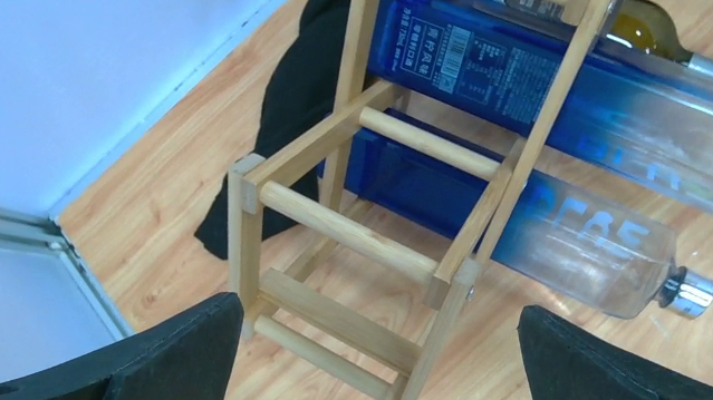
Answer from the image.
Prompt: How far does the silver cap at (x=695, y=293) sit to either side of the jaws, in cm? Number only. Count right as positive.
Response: 21.8

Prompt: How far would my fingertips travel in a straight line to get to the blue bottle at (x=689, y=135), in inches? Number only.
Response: 9.0

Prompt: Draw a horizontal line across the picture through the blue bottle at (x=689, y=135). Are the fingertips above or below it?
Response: below

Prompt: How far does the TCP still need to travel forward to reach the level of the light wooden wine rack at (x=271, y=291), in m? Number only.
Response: 0.096

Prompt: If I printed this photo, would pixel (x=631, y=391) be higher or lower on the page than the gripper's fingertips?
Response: lower

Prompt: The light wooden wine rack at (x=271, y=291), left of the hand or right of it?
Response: left

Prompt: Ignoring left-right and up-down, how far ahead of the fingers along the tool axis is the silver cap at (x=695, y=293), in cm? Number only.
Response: 11.1

